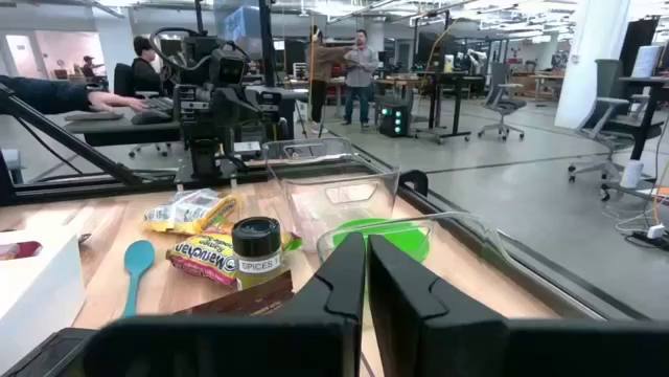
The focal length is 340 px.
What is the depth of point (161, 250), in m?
0.47
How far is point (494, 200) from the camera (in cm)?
297.5
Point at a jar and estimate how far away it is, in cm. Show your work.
Position in the image: (256, 230)
Edge pixels: (234, 254), (280, 249)
Size in the image = √((280 − 234)² + (254 − 249)²) = 46 px
Real size ≈ 4.1 cm
Depth = focal length × real size ÷ size in the image = 340 × 4.1 ÷ 46 = 30.3 cm
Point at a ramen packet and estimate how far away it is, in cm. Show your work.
Position in the image: (195, 211)
Edge pixels: (144, 218), (239, 206)
Size in the image = √((239 − 144)² + (218 − 206)²) = 96 px
Real size ≈ 15.6 cm
Depth = focal length × real size ÷ size in the image = 340 × 15.6 ÷ 96 = 55.2 cm
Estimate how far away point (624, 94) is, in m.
2.88
